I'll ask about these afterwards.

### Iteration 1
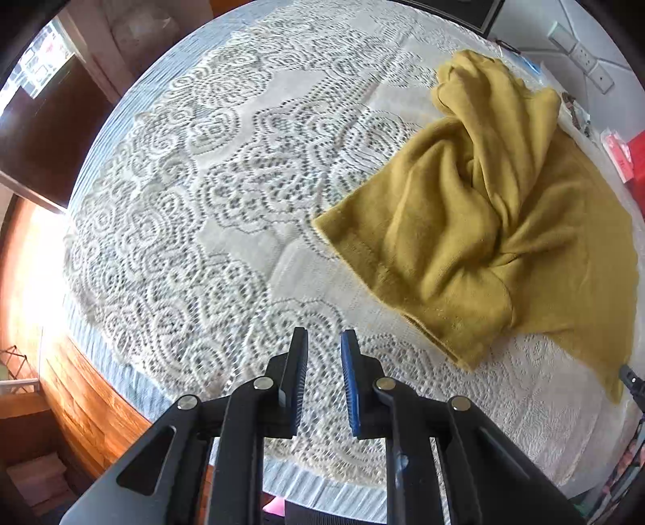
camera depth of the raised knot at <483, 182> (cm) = 14.2

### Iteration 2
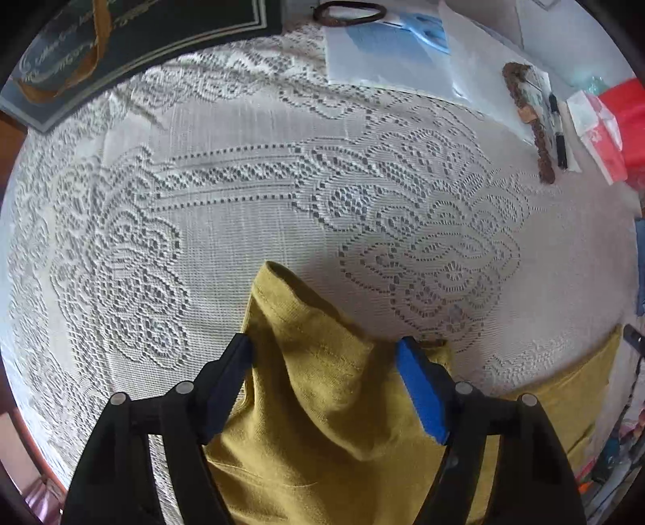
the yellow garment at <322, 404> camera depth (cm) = 10.6
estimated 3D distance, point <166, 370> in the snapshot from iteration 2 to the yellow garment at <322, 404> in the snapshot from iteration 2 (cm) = 9.2
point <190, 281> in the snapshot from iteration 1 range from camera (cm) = 14.7
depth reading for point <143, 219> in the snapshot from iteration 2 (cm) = 11.6
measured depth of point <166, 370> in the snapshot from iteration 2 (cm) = 11.7
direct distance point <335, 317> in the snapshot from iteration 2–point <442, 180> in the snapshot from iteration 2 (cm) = 10.3
